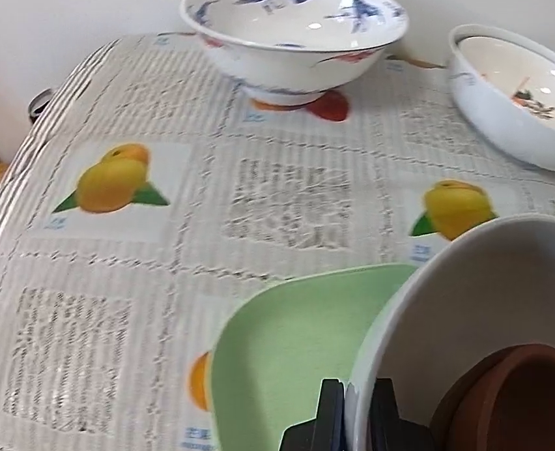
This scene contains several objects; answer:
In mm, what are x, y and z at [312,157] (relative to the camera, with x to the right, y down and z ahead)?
(24, -50, 291)

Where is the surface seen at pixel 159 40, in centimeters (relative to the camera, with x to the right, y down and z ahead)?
(-13.5, -20.2, 39.3)

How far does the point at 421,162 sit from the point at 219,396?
230mm

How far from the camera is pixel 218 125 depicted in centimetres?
30.9

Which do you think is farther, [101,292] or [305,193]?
[305,193]

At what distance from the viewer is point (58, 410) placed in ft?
0.584

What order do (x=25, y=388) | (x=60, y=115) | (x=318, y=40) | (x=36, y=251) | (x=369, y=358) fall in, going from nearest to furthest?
(x=369, y=358) → (x=25, y=388) → (x=36, y=251) → (x=60, y=115) → (x=318, y=40)

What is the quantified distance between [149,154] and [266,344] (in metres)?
0.174

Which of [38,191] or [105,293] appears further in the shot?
[38,191]

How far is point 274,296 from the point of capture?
0.614 ft

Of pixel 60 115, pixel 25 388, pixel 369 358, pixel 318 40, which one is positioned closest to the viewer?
pixel 369 358

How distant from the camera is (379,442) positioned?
0.078 m

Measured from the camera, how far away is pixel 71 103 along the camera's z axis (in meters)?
0.328

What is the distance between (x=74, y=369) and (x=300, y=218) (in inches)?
6.46

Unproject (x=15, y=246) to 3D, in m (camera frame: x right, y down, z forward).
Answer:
(-0.185, 0.006, 0.237)

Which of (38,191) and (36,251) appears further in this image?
(38,191)

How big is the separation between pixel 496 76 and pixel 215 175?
310mm

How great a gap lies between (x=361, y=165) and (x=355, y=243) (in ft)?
0.236

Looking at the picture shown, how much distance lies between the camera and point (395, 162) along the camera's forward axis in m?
0.294

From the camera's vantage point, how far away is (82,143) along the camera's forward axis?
0.970 ft

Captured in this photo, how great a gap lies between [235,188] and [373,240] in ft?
0.320

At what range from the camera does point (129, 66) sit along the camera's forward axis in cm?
36.5

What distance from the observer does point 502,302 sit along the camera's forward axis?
12.2 cm
